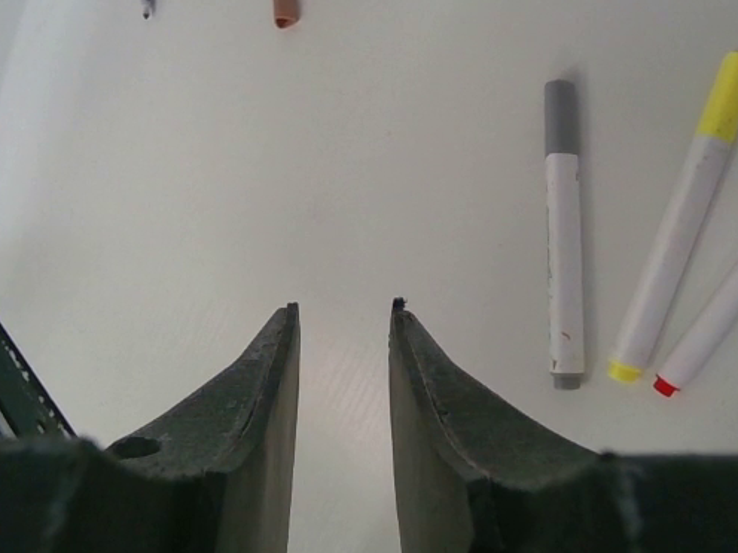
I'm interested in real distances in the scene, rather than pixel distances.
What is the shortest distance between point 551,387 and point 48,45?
0.483 m

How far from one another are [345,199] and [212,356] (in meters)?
0.127

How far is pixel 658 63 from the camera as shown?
0.796 feet

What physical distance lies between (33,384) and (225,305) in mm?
220

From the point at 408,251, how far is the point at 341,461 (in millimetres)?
108

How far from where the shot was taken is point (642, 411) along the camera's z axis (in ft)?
0.787

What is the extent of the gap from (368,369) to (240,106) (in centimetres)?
17.6

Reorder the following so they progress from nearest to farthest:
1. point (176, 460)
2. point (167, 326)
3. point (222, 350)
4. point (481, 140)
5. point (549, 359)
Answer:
1. point (176, 460)
2. point (549, 359)
3. point (481, 140)
4. point (222, 350)
5. point (167, 326)

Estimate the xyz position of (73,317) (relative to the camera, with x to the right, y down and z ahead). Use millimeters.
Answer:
(-215, 30, 461)

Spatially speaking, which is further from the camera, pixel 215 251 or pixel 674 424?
pixel 215 251

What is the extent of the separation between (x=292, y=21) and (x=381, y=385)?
0.674 ft

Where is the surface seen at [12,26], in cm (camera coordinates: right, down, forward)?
(-31.9, -22.4, 55.3)

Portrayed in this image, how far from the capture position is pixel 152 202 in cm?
41.7

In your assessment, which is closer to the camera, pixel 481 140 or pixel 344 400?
pixel 481 140

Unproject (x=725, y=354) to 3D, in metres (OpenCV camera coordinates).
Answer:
(0.123, 0.027, 0.225)

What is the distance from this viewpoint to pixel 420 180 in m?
0.301

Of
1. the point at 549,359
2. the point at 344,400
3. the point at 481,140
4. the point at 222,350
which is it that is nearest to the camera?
the point at 549,359

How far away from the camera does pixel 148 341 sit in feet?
1.347

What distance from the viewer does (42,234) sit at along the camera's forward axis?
1.624 ft

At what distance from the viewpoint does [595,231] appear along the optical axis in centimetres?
25.3

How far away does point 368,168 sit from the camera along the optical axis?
1.042 feet

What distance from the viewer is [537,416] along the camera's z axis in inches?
10.32

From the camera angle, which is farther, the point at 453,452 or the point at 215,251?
the point at 215,251
